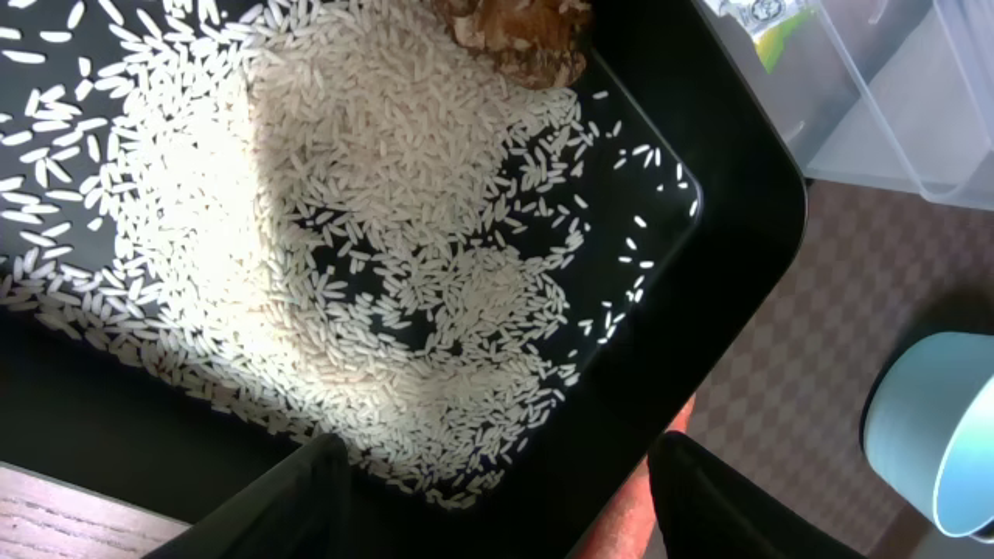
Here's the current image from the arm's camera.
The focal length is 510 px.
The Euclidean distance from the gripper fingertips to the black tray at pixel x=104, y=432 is 0.10 m.
